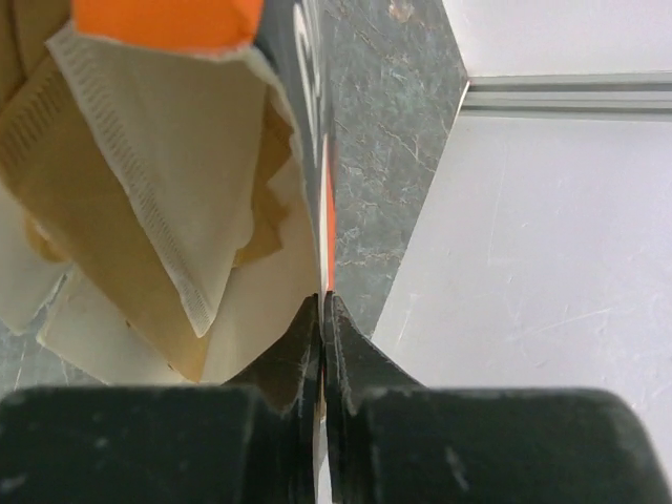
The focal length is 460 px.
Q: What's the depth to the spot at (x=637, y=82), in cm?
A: Maybe 39.7 centimeters.
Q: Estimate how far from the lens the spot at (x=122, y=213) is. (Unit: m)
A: Maybe 0.180 meters.
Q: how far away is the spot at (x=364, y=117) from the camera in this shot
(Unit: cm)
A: Maybe 31.9 centimeters.
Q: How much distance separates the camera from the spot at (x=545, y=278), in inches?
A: Looks like 15.5 inches.
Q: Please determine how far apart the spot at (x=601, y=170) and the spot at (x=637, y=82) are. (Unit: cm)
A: About 8.1 centimeters, straight-line.
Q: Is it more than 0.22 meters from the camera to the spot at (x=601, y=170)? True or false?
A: True.
